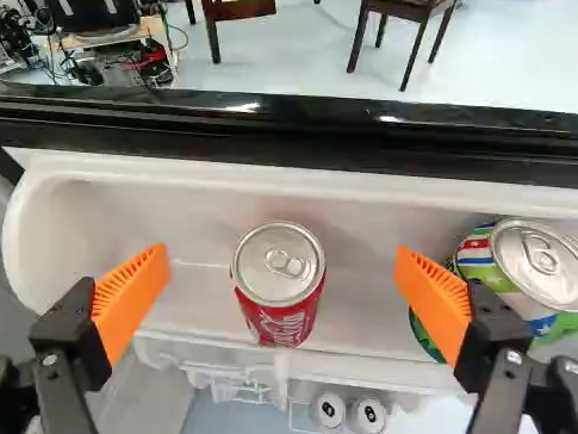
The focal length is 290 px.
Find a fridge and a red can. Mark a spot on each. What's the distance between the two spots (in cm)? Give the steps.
Fridge: at (105, 173), depth ≈ 16.1 cm
Red can: at (278, 265), depth ≈ 16.3 cm
Offset in the image plane ≈ 11.1 cm
Depth offset = 16.3 - 16.1 = 0.2 cm
Distance = sqrt(offset in the image plane^2 + depth offset^2) = sqrt(11.1^2 + 0.2^2) = 11.1 cm
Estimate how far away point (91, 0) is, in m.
1.121
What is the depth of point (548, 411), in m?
0.099
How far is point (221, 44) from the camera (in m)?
2.036
